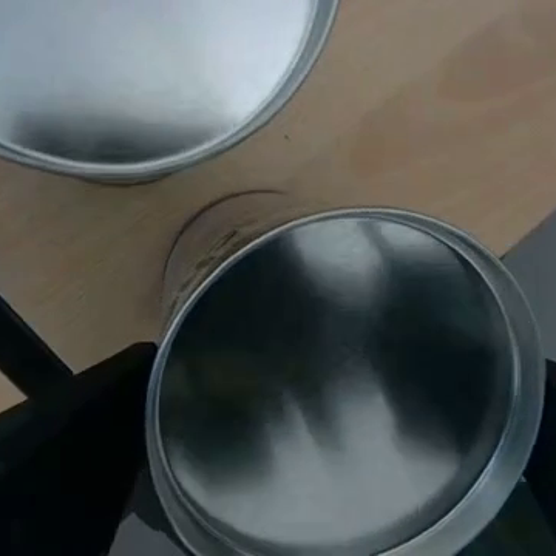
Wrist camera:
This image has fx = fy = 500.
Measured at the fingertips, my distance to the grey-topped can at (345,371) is 0.4 inches.
